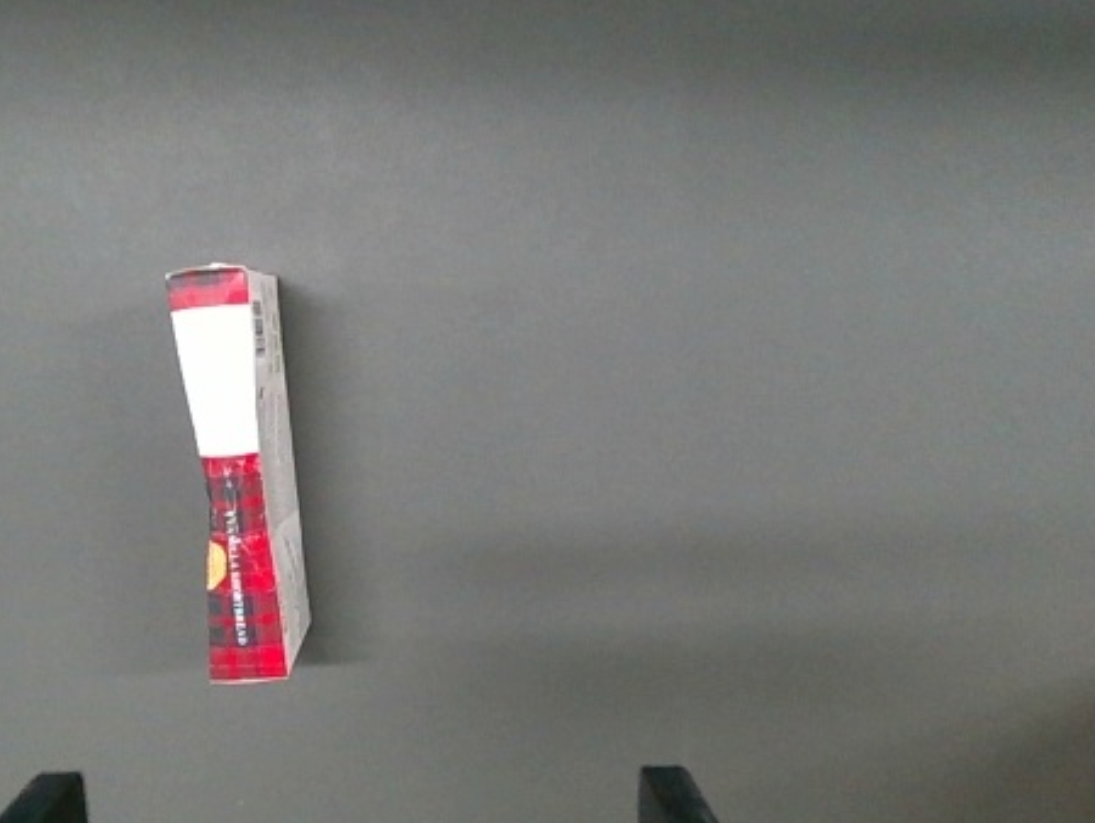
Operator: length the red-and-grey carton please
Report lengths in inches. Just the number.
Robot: 8.5
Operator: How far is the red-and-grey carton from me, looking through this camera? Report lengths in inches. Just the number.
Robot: 18.3
